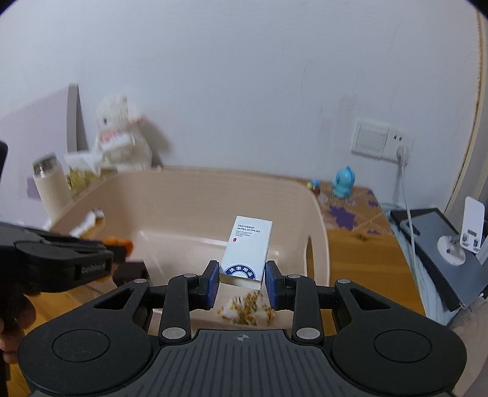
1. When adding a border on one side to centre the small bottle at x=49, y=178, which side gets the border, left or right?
left
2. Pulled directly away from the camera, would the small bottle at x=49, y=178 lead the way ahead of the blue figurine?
no
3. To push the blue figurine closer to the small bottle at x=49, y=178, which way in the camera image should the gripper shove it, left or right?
left
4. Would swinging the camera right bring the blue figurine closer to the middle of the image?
yes
